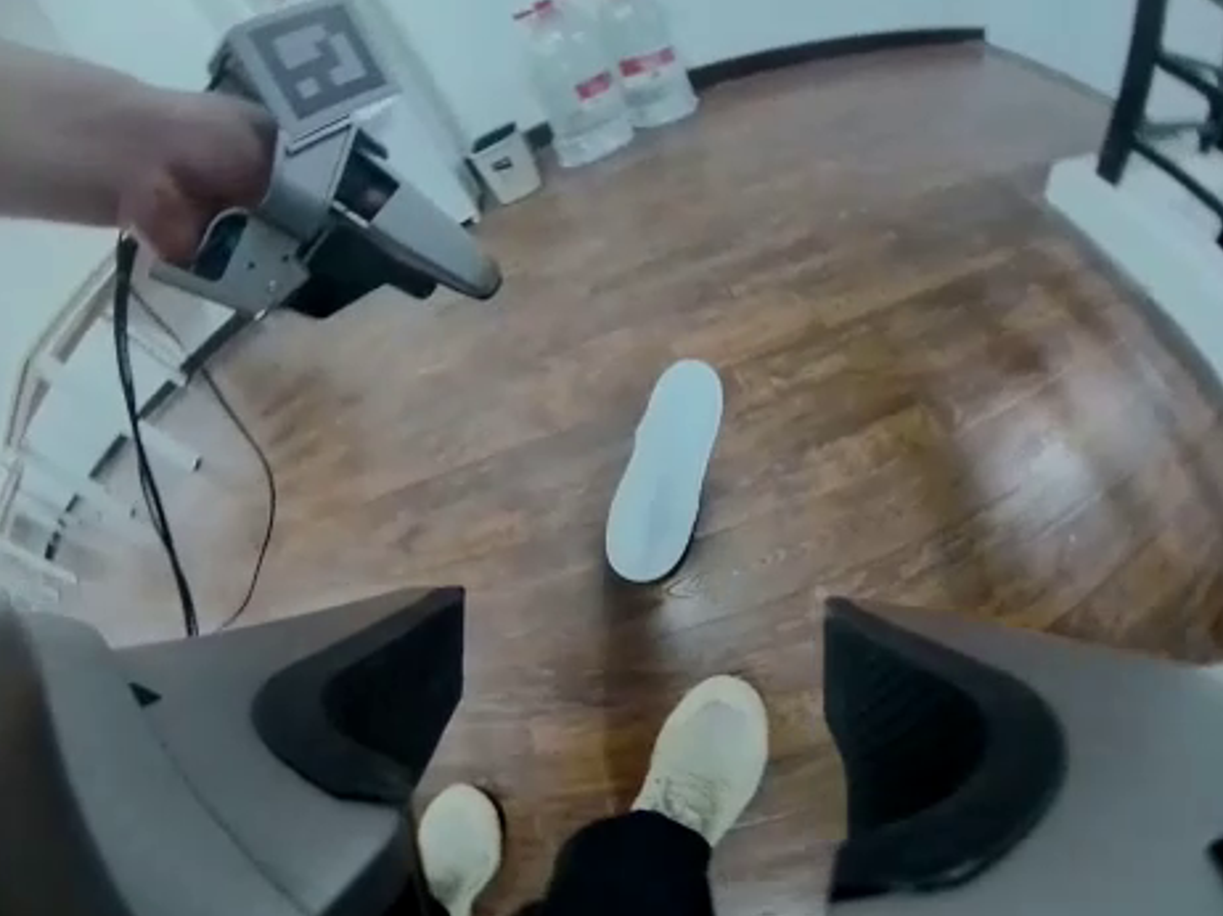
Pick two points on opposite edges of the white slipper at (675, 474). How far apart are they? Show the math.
Actual size ≈ 10.5 cm
Opposite edges: (632, 460), (702, 483)
Size in the image = √((702 - 632)² + (483 - 460)²) = 74 px
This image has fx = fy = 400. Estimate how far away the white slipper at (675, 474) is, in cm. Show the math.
Distance from the camera = focal length · actual size / size in the image = 400 · 10.5 / 74 = 56.8 cm
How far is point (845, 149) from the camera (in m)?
0.901
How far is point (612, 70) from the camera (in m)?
1.096
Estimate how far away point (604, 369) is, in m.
0.706
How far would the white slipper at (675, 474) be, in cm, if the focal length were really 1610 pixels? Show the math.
Distance from the camera = focal length · actual size / size in the image = 1610 · 10.5 / 74 = 228.4 cm
